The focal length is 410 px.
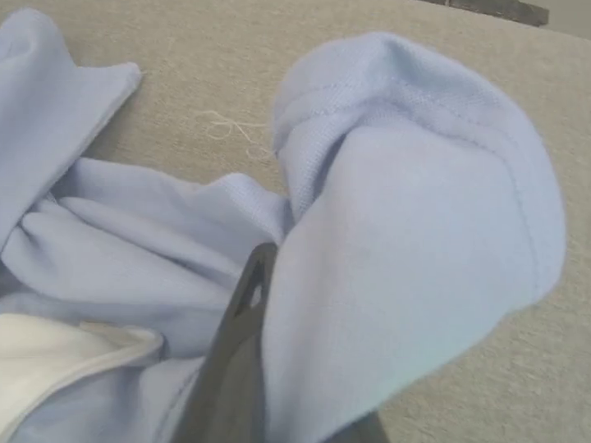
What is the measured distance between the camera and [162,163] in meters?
0.243

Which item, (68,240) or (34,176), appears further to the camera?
(34,176)

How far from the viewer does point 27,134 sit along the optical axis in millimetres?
215

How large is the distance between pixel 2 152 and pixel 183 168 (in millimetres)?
98

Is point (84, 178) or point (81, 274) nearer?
point (81, 274)

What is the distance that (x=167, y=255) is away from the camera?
7.53 inches

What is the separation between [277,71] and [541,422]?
0.250 meters

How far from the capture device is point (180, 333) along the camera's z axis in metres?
0.176

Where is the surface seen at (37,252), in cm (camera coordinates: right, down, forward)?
(-12.4, 1.5, 18.6)

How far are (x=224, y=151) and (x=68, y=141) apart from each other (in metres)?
0.090

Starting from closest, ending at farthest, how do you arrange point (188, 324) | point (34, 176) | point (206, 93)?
point (188, 324) < point (34, 176) < point (206, 93)

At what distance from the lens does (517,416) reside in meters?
0.208

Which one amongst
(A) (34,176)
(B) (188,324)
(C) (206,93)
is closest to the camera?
(B) (188,324)

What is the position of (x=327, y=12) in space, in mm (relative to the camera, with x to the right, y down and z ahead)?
(24, -153, 295)

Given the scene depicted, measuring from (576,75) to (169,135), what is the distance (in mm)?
276

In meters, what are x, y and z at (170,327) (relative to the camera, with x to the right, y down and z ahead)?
(-0.056, 0.048, 0.178)

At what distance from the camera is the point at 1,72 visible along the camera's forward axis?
0.697 ft

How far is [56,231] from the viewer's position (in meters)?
0.188

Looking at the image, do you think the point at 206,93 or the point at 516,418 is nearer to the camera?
the point at 516,418

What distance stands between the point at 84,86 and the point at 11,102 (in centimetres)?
4.5

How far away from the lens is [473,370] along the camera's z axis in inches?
8.38

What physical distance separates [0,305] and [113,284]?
0.212 feet

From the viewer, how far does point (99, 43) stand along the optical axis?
0.276 meters
